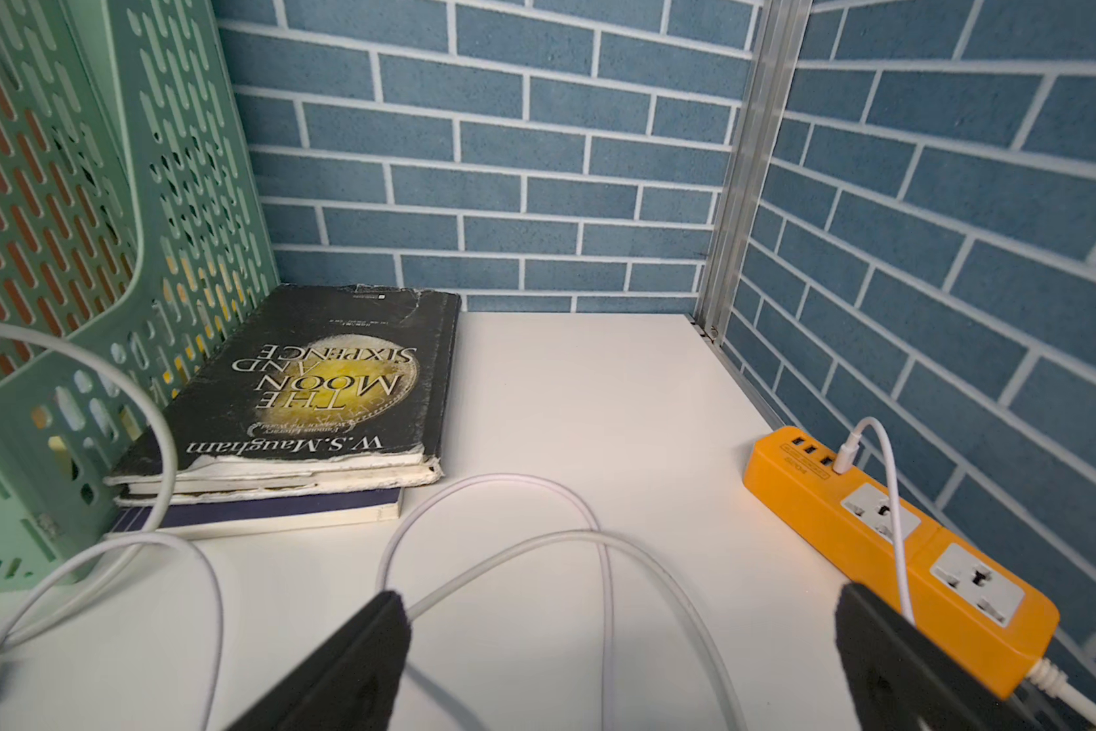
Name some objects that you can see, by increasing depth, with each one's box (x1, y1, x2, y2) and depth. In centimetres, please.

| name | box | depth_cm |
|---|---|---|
| white cable | [407, 530, 746, 731] | 19.9 |
| orange power strip | [744, 427, 1059, 700] | 20.7 |
| dark blue book | [107, 488, 401, 539] | 22.5 |
| white cable | [833, 417, 915, 625] | 28.2 |
| black book | [104, 285, 460, 506] | 29.0 |

